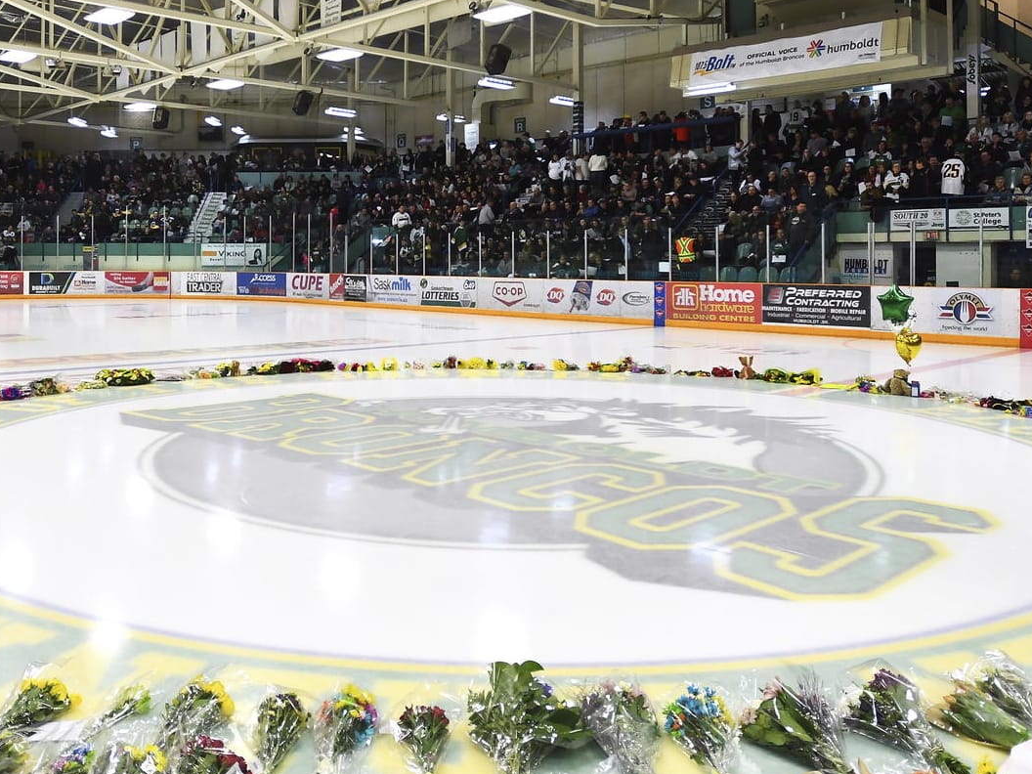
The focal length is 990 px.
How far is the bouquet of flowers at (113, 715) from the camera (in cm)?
298.8
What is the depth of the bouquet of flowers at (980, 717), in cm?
297.9
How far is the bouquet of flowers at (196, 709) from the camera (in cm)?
295.7
